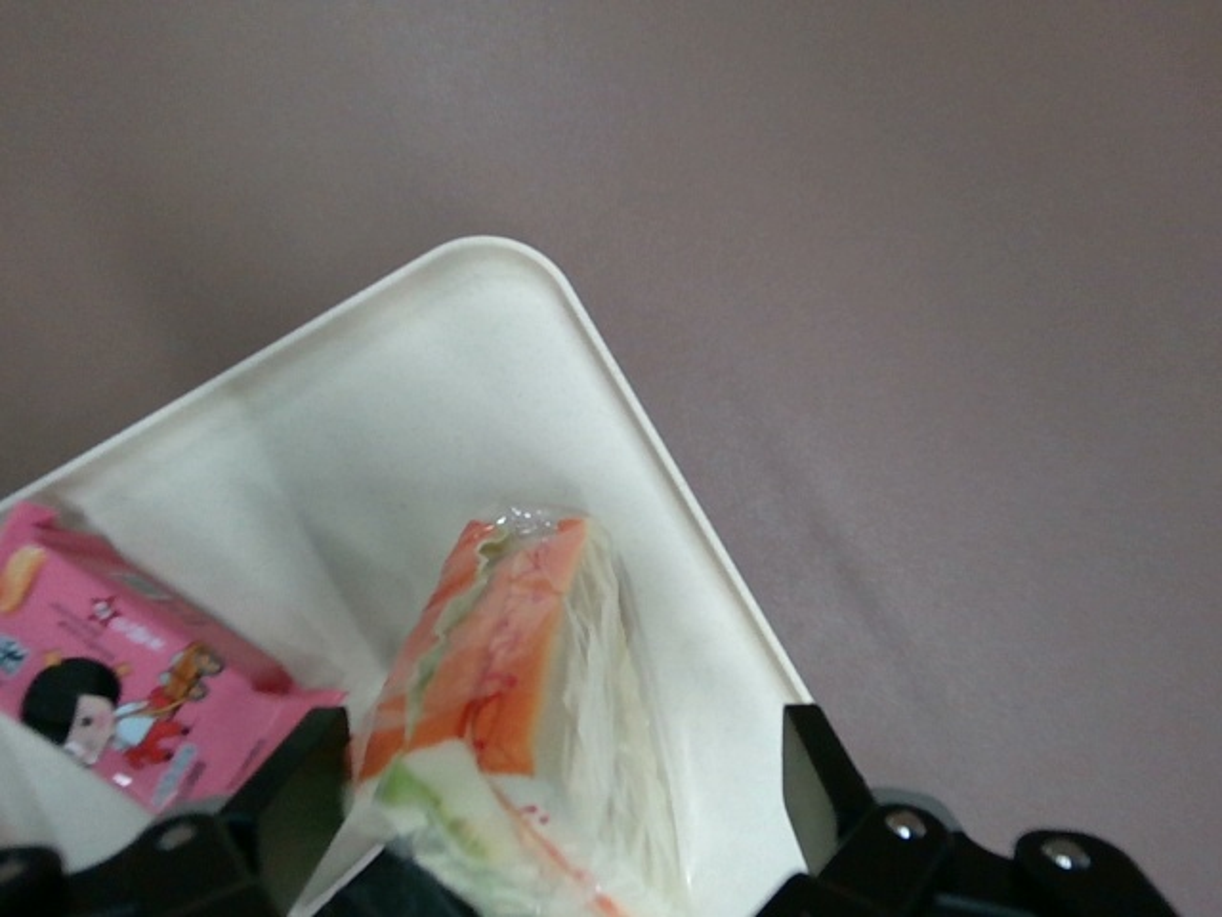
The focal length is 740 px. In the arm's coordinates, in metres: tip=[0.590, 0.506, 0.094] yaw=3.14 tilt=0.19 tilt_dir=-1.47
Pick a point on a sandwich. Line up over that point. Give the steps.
Sandwich: at (518, 709)
Going straight down, the gripper lands at: (573, 712)
Error right in the image ≈ -0.009 m
Error up in the image ≈ 0.005 m
Image right, in the arm's axes = (cos(yaw), sin(yaw)) = (cos(3.14), sin(3.14)) = (-1.000, 0.002)
Image up, in the arm's axes = (-sin(yaw), cos(yaw)) = (-0.002, -1.000)
Move = error right × image right + error up × image up = -0.009 × (-1.000, 0.002) + 0.005 × (-0.002, -1.000) = (0.009, -0.005) m
Target = tip + move = (0.590, 0.506) + (0.009, -0.005) = (0.599, 0.501) m
Length of the move = √(0.009² + (-0.005)²) = 0.010 m
Lined up before moving (within 0.02 m)? 0.010 < 0.02, so yes
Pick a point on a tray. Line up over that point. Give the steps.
Tray: at (631, 461)
Going straight down, the gripper lands at: (573, 712)
Error right in the image ≈ 0.012 m
Error up in the image ≈ 0.059 m
Image right, in the arm's axes = (cos(yaw), sin(yaw)) = (cos(3.14), sin(3.14)) = (-1.000, 0.002)
Image up, in the arm's axes = (-sin(yaw), cos(yaw)) = (-0.002, -1.000)
Move = error right × image right + error up × image up = 0.012 × (-1.000, 0.002) + 0.059 × (-0.002, -1.000) = (-0.012, -0.059) m
Target = tip + move = (0.590, 0.506) + (-0.012, -0.059) = (0.578, 0.447) m
Length of the move = √((-0.012)² + (-0.059)²) = 0.060 m
Lined up before moving (within 0.02 m)? 0.060 ≥ 0.02, so no
